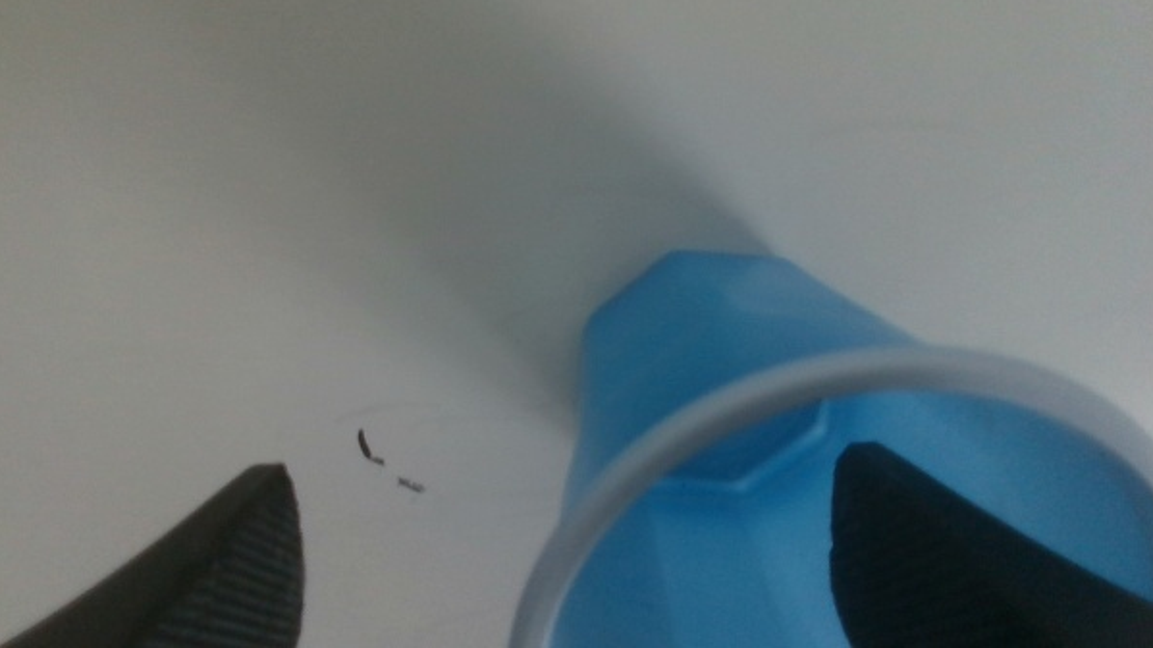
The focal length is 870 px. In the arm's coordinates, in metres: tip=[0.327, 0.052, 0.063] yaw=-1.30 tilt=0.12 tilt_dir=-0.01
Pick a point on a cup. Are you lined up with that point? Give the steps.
Cup: pixel (700, 371)
Going straight down, the gripper lands at: (561, 389)
Error right in the picture ≈ 0.025 m
Error up in the picture ≈ 0.004 m
Picture right, in the arm's axes = (cos(yaw), sin(yaw)) = (cos(-1.30), sin(-1.30)) = (0.267, -0.964)
Picture up, in the arm's axes = (-sin(yaw), cos(yaw)) = (0.964, 0.267)
Move = error right × picture right + error up × picture up = 0.025 × (0.267, -0.964) + 0.004 × (0.964, 0.267) = (0.011, -0.023) m
Target = tip + move = (0.327, 0.052) + (0.011, -0.023) = (0.338, 0.029) m
Length of the move = √(0.011² + (-0.023)²) = 0.025 m
Lined up (within 0.02 m)? 0.025 ≥ 0.02, so no
